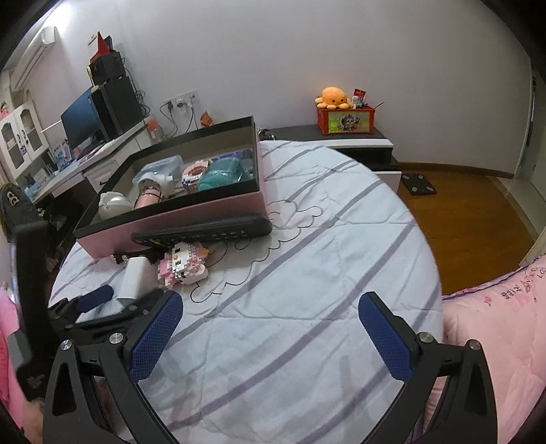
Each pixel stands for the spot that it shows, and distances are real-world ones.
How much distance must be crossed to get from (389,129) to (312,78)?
0.66 m

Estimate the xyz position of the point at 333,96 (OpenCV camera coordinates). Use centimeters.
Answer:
(34.9, -74.2, 92.0)

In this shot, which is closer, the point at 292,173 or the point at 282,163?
the point at 292,173

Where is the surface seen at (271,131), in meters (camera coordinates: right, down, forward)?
(0.012, -0.652, 1.222)

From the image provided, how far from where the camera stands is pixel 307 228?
0.21 meters

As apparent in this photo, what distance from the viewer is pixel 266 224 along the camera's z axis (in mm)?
193

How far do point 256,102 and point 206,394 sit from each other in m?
1.40

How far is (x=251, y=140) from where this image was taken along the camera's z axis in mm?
368

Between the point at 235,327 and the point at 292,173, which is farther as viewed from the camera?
the point at 292,173

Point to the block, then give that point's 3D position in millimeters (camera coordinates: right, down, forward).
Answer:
(134, 281), at (-121, 43, 159)

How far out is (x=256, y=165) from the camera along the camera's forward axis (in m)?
0.20

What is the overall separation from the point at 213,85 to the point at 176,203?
1.26 meters

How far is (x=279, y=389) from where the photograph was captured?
0.374 ft

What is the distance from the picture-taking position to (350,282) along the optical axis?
0.528ft

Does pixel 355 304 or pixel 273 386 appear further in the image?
pixel 355 304

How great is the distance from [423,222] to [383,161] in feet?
1.47

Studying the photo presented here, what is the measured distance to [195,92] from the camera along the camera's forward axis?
106.4 centimetres

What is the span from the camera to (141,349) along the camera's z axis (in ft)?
0.20
